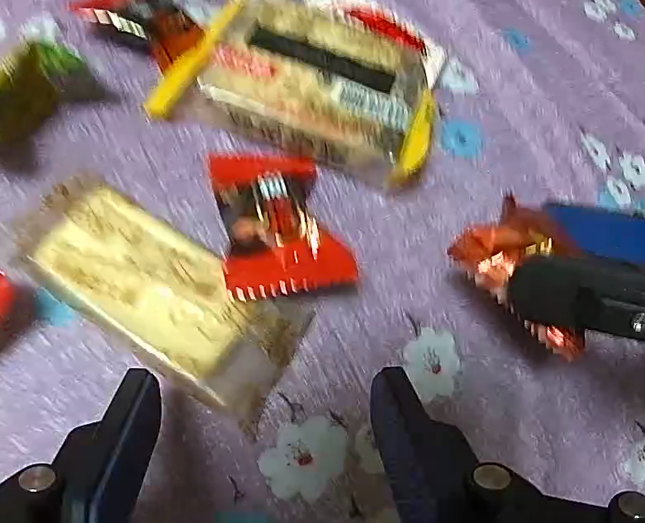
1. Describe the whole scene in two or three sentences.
Several wrapped snacks and sweets lie scattered on a purple cloth printed with white and blue flowers. Two dark gripper fingers reach in from the bottom edge, and another dark tool at the right touches an orange-brown foil wrapper.
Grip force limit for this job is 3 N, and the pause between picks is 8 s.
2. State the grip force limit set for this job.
3 N
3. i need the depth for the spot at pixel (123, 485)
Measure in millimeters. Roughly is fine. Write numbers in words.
Eighty-two millimetres
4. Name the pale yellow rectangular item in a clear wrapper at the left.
A wrapped cracker or wafer-like snack
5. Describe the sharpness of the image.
Somewhat soft and blurry
